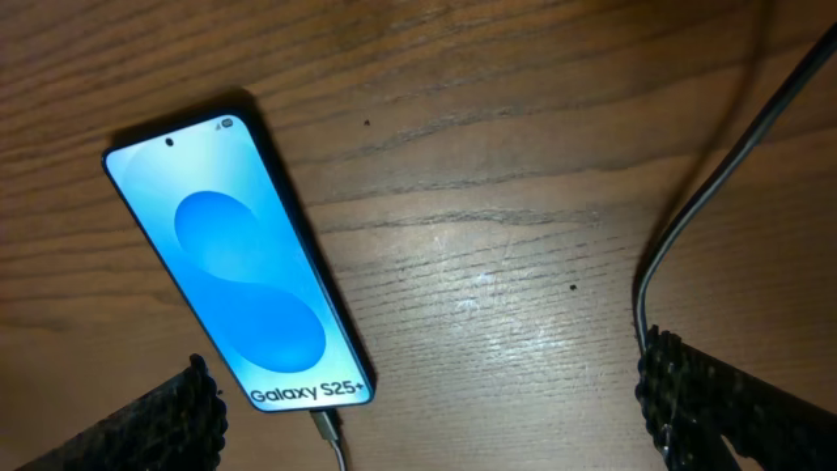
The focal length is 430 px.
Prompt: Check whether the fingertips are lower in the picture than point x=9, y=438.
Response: no

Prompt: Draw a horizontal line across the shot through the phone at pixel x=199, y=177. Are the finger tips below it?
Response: yes

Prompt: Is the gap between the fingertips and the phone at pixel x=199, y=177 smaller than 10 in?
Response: yes

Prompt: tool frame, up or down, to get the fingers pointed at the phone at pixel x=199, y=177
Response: up

